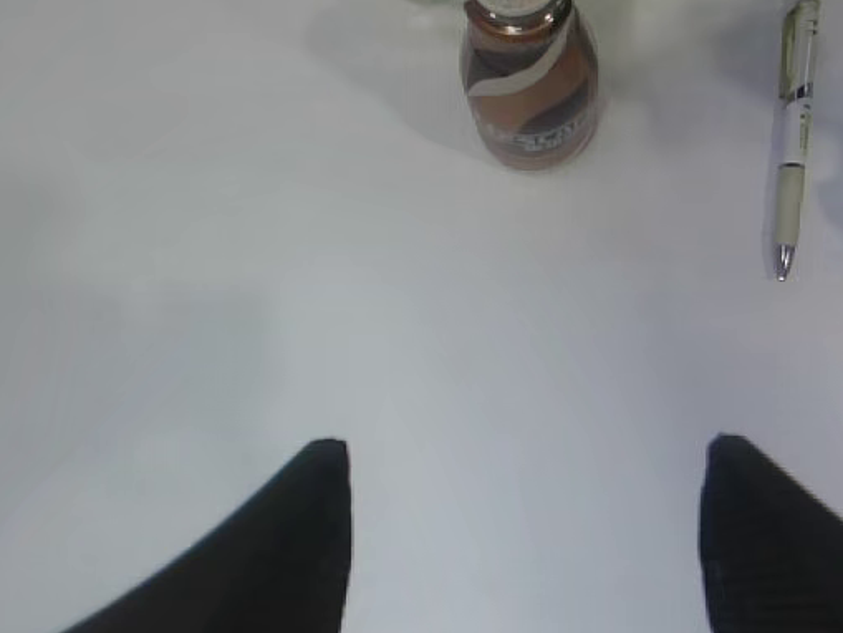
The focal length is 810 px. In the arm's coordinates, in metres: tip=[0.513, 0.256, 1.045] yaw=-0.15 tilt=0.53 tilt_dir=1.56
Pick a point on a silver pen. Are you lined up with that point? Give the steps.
Silver pen: pixel (800, 25)
Going straight down, the gripper lands at: (560, 435)
Offset right in the image ≈ 0.116 m
Offset up in the image ≈ 0.198 m
Image right, in the arm's axes = (cos(yaw), sin(yaw)) = (cos(-0.15), sin(-0.15)) = (0.989, -0.149)
Image up, in the arm's axes = (-sin(yaw), cos(yaw)) = (0.149, 0.989)
Move = offset right × image right + offset up × image up = 0.116 × (0.989, -0.149) + 0.198 × (0.149, 0.989) = (0.144, 0.179) m
Target = tip + move = (0.513, 0.256) + (0.144, 0.179) = (0.657, 0.435) m
Distance to move = √(0.144² + 0.179²) = 0.230 m
Lined up (within 0.02 m)? 0.230 ≥ 0.02, so no
